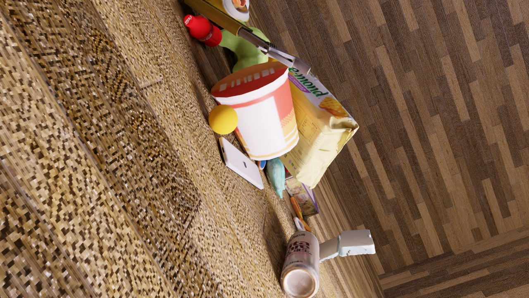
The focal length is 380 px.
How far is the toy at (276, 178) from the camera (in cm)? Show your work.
Edge pixels: (275, 157), (281, 198)
True span ~ 8.0 cm
Apparent span = sqrt((281 - 275)**2 + (198 - 157)**2) = 41 px
Depth = focal length * true span / apparent span = 380 * 8.0 / 41 = 74.1 cm
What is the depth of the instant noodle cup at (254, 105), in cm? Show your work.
Edge pixels: (240, 69), (290, 151)
True span ~ 15.3 cm
Apparent span = sqrt((290 - 240)**2 + (151 - 69)**2) = 96 px
Depth = focal length * true span / apparent span = 380 * 15.3 / 96 = 60.6 cm
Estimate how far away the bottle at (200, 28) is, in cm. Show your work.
Edge pixels: (183, 18), (221, 40)
True span ~ 7.1 cm
Apparent span = sqrt((221 - 183)**2 + (40 - 18)**2) = 44 px
Depth = focal length * true span / apparent span = 380 * 7.1 / 44 = 61.3 cm
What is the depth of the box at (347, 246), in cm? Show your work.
Edge pixels: (319, 248), (373, 239)
True span ~ 11.5 cm
Apparent span = sqrt((373 - 319)**2 + (248 - 239)**2) = 55 px
Depth = focal length * true span / apparent span = 380 * 11.5 / 55 = 79.5 cm
